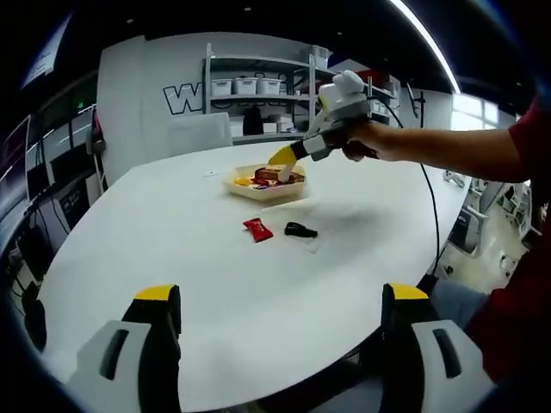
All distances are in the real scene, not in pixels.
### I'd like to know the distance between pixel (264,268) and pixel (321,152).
About 18 cm

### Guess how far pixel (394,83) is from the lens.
About 319 cm

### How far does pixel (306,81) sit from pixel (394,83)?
About 291 cm

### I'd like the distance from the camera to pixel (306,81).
About 250 cm

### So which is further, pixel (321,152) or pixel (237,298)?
Pixel (321,152)

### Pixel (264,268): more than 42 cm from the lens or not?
No

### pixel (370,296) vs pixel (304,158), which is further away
Pixel (304,158)

